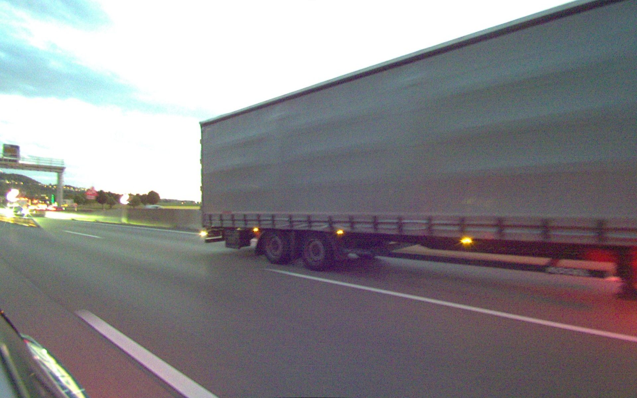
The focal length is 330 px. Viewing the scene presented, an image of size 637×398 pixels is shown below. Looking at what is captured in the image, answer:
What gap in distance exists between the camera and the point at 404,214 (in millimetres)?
5737

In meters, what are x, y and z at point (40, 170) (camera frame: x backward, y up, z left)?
(-42.38, 3.34, 34.91)

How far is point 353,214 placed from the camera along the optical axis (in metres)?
6.45

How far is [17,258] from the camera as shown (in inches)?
371

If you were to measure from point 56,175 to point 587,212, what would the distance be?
179 feet

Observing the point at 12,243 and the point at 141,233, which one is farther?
the point at 141,233

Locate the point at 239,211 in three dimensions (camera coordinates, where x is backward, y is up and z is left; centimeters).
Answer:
(-881, -35, 198)

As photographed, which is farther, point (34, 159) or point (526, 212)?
point (34, 159)

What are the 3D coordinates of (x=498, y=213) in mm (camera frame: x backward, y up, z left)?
(-4813, -213, -2686)

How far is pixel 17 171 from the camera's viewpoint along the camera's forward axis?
4116cm

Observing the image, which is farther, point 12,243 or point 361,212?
point 12,243

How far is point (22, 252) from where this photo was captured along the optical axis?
1059cm

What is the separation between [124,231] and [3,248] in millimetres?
7070

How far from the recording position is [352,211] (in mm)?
6478

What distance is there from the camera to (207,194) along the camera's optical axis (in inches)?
386

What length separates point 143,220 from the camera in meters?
22.8

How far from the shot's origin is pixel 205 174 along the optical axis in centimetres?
986

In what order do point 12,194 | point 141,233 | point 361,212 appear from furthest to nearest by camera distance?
point 12,194, point 141,233, point 361,212

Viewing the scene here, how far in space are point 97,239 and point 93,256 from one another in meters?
6.10

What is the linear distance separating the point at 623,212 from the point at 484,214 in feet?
4.98

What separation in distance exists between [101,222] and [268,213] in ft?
86.0

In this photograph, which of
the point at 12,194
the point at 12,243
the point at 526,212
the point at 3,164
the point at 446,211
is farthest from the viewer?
the point at 12,194

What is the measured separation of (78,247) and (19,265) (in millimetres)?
3714
